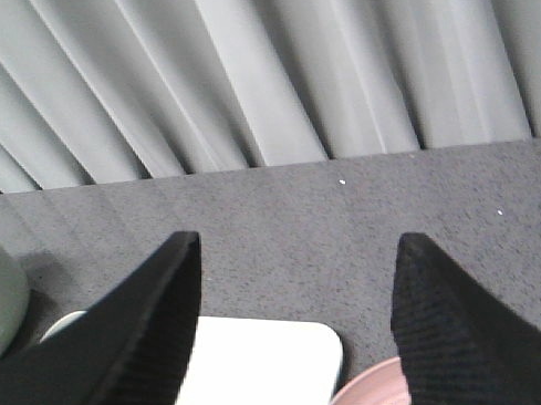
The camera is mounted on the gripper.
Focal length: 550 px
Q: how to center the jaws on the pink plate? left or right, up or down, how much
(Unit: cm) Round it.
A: Centering the claw on the pink plate means moving it 6 cm to the right and 27 cm down.
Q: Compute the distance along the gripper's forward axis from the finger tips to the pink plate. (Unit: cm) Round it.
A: The along-axis distance from the fingertips to the pink plate works out to 23 cm.
